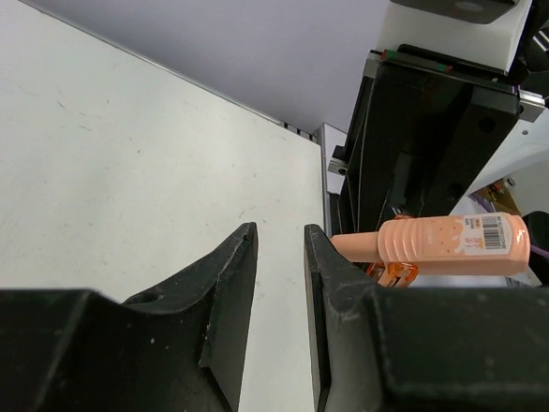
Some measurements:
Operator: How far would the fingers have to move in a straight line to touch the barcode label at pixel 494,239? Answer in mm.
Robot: 78mm
